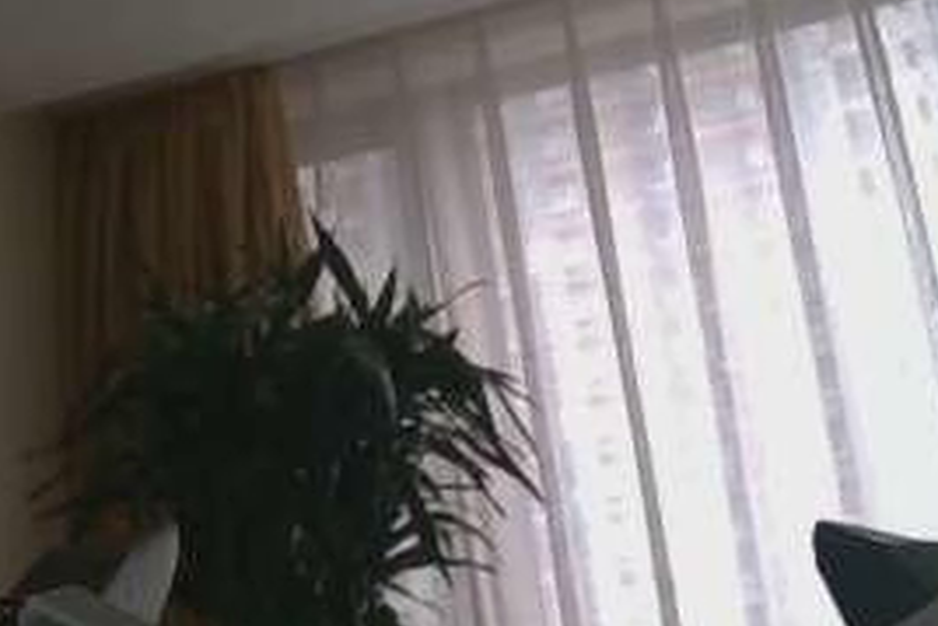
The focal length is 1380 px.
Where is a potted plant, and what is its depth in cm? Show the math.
Location: (299, 445)
Opposite edges: (141, 330), (453, 572)
Size in the image = sqrt((453 - 141)^2 + (572 - 330)^2) = 395 px
Actual size ≈ 58.7 cm
Depth = focal length * actual size / size in the image = 1380 * 58.7 / 395 = 205.1 cm
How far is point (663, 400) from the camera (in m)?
2.631
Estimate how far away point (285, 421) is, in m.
1.924
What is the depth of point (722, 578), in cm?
252.2
